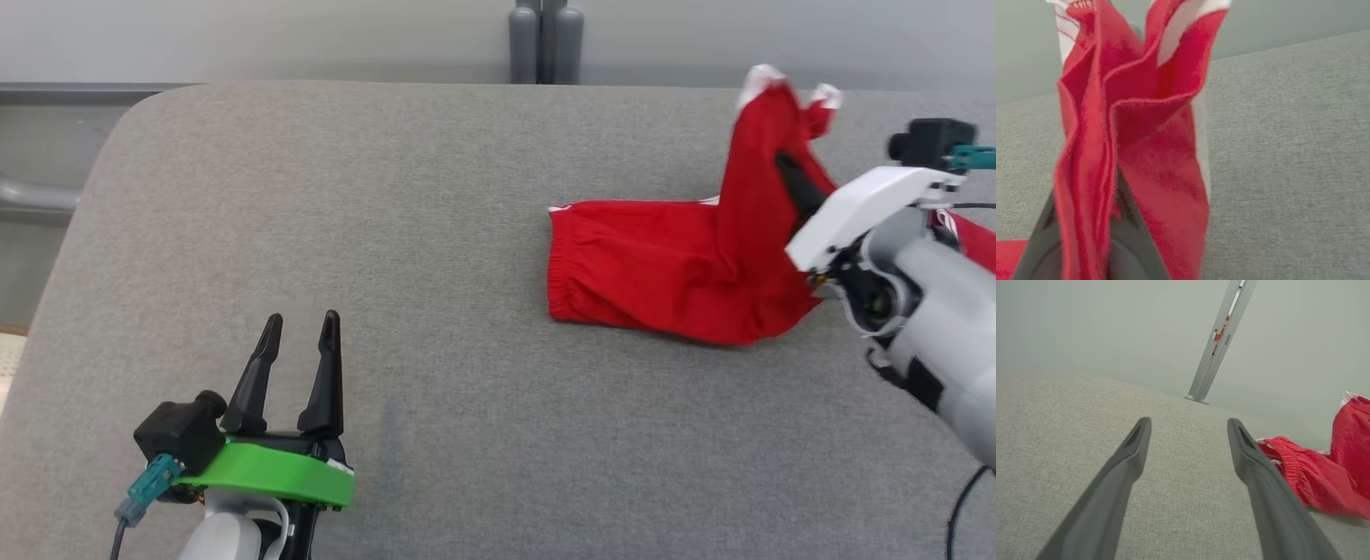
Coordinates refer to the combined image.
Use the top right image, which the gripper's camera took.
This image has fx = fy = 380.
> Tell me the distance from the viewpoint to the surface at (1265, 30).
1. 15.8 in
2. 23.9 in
2
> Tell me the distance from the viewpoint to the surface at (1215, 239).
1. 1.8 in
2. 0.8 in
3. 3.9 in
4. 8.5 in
4
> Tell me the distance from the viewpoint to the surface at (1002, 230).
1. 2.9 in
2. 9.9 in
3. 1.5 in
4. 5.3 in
2
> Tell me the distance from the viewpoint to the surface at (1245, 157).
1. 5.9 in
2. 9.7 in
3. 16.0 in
2
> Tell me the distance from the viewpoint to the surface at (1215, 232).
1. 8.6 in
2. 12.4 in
1
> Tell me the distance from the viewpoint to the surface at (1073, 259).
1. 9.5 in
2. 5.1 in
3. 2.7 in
3
